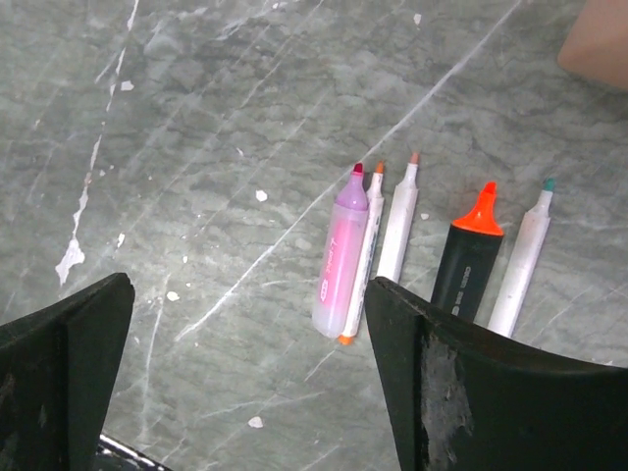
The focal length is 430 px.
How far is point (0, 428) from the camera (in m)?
0.077
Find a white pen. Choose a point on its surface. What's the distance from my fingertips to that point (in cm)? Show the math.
Where the fingertips would meet: at (248, 287), depth ≈ 14.9 cm
White pen: at (374, 193), depth ≈ 24.3 cm
Forward = object depth − fingertip depth = 24.3 − 14.9 = 9.4 cm
Right of the fingertips ≈ 6.8 cm
Down from the fingertips ≈ -4.1 cm
Straight-line distance = √(forward² + right² + down²) = √(9.4² + 6.8² + (-4.1)²) = 12.3 cm
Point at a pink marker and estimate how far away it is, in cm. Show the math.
Location: (344, 237)
Opposite edges: (326, 335), (360, 163)
Apparent size = √((360 − 326)² + (335 − 163)²) = 175 px
Actual size ≈ 10.2 cm
Distance from the camera = focal length × actual size / apparent size = 430 × 10.2 / 175 = 25.1 cm
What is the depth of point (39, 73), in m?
0.285
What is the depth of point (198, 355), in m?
0.299
